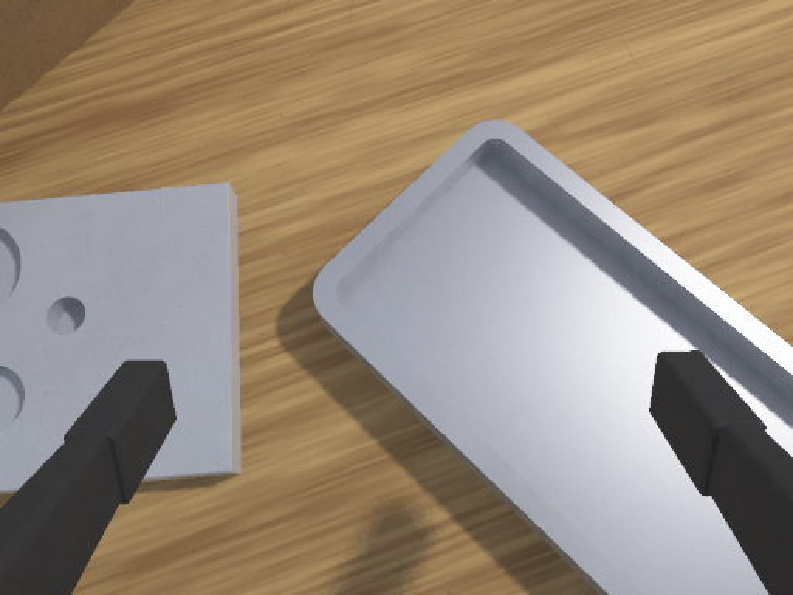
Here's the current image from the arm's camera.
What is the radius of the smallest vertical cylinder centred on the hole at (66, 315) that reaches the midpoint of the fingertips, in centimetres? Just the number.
11
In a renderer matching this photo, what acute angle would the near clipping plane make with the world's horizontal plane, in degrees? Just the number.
17
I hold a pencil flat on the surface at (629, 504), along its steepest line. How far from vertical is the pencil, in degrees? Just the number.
90
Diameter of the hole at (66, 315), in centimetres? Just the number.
1
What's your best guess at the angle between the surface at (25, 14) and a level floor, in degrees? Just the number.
90
